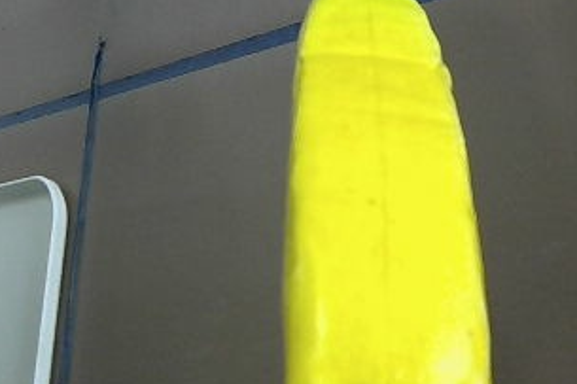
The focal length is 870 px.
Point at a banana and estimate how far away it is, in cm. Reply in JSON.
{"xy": [388, 339], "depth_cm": 11.2}
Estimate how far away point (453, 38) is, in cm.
39.2
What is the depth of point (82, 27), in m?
0.625
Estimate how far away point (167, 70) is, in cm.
54.0
